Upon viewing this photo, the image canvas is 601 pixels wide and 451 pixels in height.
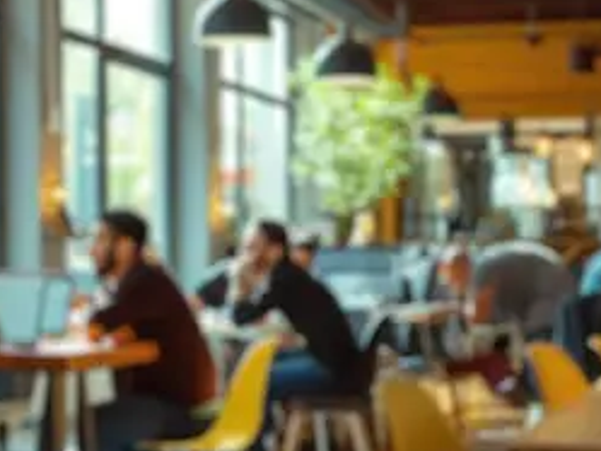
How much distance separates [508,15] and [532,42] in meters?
0.70

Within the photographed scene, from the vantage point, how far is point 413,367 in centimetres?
1068

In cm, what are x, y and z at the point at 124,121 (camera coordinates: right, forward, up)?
(-134, 1368, 79)

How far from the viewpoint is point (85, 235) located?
1157cm

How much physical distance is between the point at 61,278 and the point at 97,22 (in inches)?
202

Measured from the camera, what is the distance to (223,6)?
35.4 ft

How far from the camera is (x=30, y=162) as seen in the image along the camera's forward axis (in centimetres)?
1109

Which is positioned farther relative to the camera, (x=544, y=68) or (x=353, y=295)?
(x=544, y=68)

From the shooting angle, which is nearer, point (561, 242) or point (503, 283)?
point (503, 283)

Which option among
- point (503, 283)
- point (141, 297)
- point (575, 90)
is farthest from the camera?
point (575, 90)

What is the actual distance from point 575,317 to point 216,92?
744cm

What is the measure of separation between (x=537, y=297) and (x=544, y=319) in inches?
6.0

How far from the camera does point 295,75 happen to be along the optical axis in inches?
719

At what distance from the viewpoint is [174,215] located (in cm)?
1486

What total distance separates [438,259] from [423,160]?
11.5m

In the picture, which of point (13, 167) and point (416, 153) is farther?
point (416, 153)

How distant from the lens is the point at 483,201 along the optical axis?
89.6ft

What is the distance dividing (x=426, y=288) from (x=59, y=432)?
5.94 m

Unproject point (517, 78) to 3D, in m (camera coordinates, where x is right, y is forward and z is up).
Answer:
(2.81, 23.59, 1.91)

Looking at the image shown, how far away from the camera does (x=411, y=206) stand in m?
24.9

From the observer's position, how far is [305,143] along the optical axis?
1821cm

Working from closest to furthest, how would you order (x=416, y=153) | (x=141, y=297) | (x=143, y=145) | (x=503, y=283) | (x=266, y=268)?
(x=141, y=297) → (x=266, y=268) → (x=503, y=283) → (x=143, y=145) → (x=416, y=153)

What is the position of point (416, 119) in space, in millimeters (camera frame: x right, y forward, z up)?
(1201, 18830, 1102)
